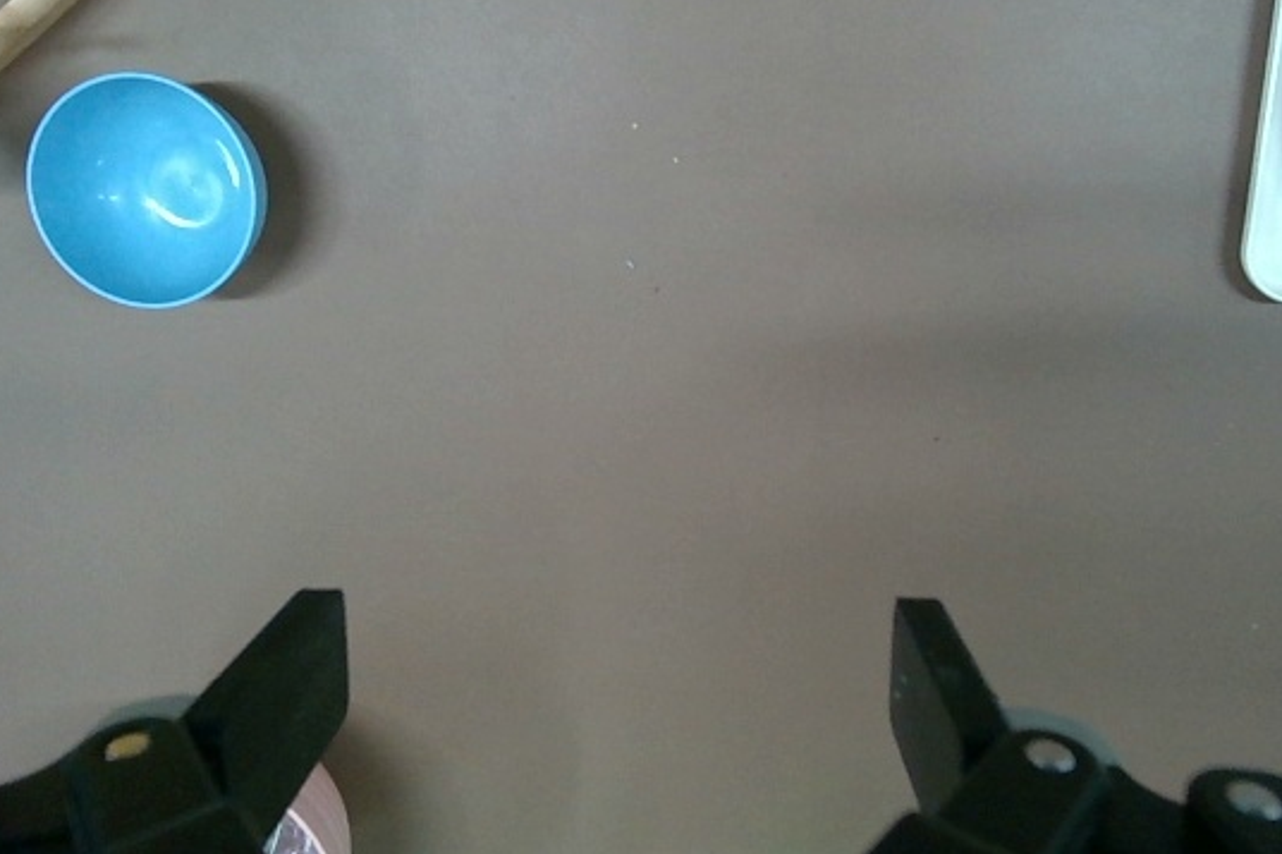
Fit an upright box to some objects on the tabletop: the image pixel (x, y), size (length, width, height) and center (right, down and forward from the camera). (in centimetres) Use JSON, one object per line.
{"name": "blue bowl", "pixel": [144, 190], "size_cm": [12.9, 12.8, 5.1], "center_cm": [-29.2, -14.1, 55.4]}

